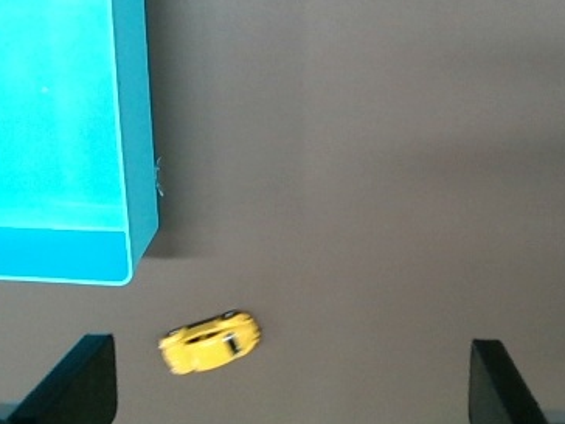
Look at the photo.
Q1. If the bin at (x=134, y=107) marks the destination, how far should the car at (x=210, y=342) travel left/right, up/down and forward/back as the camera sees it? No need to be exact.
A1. Left: 2 inches, up: 10 inches, back: 4 inches

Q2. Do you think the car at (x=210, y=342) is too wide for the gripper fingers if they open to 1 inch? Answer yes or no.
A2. Yes

